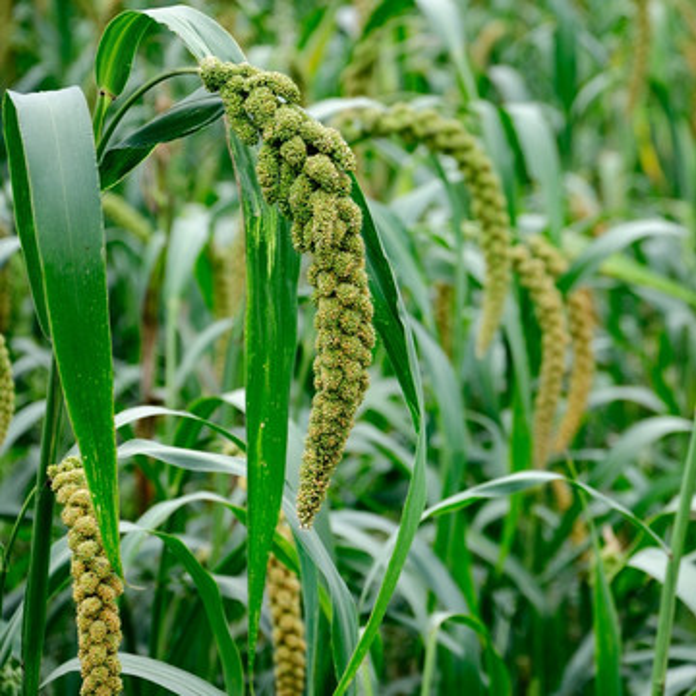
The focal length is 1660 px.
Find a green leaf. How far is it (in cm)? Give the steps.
Pixel: (263, 370)
Edge pixels: (252, 153), (252, 664)
Apparent span = 664 − 153 = 511 px
Real span ≈ 21.9 cm
Distance from the camera = focal length × real span / apparent span = 1660 × 21.9 / 511 = 71.1 cm
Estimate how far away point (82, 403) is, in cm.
67.6
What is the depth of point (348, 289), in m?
0.656
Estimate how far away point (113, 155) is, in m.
0.772
